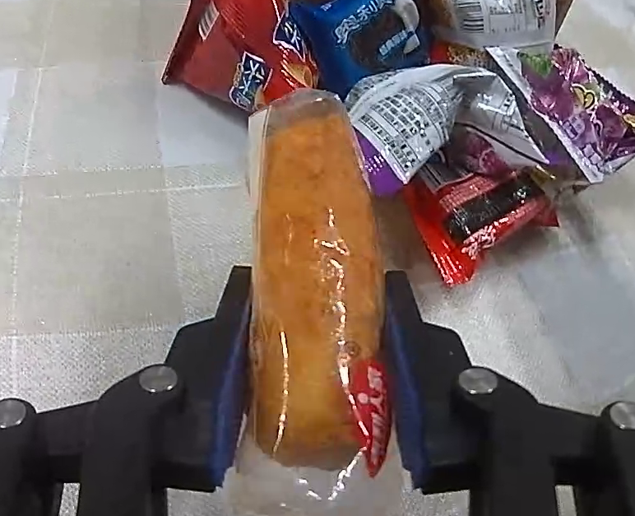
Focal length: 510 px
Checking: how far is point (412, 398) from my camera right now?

8.6 cm

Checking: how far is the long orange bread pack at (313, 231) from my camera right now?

11.9 cm

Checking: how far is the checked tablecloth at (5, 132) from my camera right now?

23.7 cm

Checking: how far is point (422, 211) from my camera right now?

24.2 cm

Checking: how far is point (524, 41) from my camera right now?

28.0 cm

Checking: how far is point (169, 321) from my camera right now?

20.7 cm

